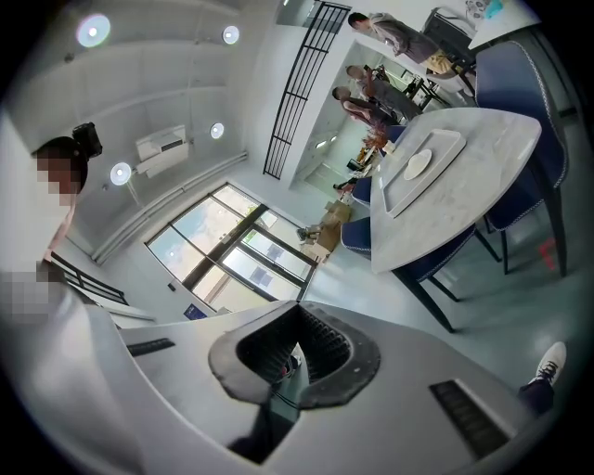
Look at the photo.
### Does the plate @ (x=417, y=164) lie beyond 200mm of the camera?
yes

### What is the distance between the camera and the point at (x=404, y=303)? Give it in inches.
38.6in

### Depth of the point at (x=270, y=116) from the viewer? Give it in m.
3.781m

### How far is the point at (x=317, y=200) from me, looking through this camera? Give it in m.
5.633m

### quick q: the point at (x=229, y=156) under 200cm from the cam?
no

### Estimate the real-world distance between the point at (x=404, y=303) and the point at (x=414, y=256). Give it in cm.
107.9cm

